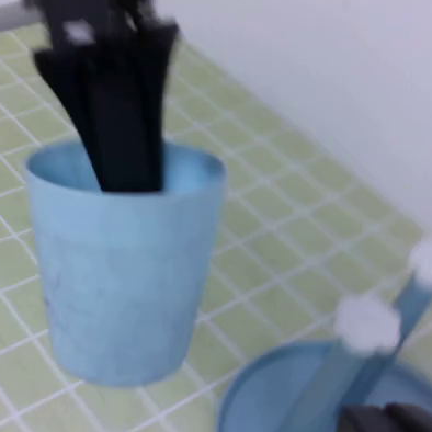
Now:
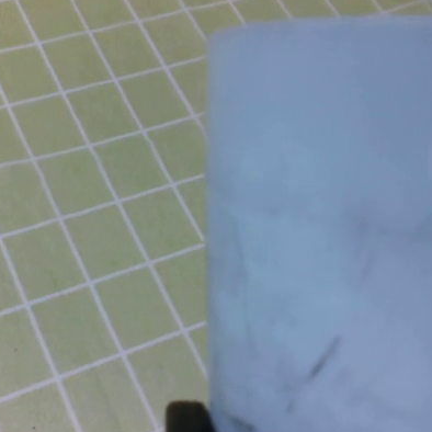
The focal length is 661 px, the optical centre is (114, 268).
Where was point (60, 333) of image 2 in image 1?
[13, 379]
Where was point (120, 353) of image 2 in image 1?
[67, 388]
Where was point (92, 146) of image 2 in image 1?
[17, 235]
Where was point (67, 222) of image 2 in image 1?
[5, 293]
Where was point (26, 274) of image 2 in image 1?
out of view
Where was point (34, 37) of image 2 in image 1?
out of view
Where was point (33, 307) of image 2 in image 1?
out of view
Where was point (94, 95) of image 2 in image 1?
[13, 199]
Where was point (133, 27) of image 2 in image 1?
[36, 148]
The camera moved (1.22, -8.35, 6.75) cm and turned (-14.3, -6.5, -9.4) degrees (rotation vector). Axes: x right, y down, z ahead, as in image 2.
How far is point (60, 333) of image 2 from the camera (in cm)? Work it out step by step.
Match in image 1: (13, 379)
Lens distortion: small
Corrected for the turn = (13, 379) rotated by (14.3, 6.5, 9.4) degrees = (86, 202)
Parallax in y = 202 - 333 = -131 px
Pixels from centre = 202 - 268 = -66 px
Depth = (focal length * move down - pixels from centre * move ahead) / parallax = (661 * (-8.35) - (-66) * 6.75) / (-131) = (-5519.35 - (-445.5)) / (-131) = -5073.85 / (-131) = 38.7 cm
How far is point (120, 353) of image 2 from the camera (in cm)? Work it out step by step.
Match in image 1: (67, 388)
Lens distortion: small
Corrected for the turn = (67, 388) rotated by (14.3, 6.5, 9.4) degrees = (137, 219)
Parallax in y = 219 - 353 = -134 px
Pixels from centre = 219 - 268 = -49 px
Depth = (focal length * move down - pixels from centre * move ahead) / parallax = (661 * (-8.35) - (-49) * 6.75) / (-134) = (-5519.35 - (-330.75)) / (-134) = -5188.6 / (-134) = 38.7 cm
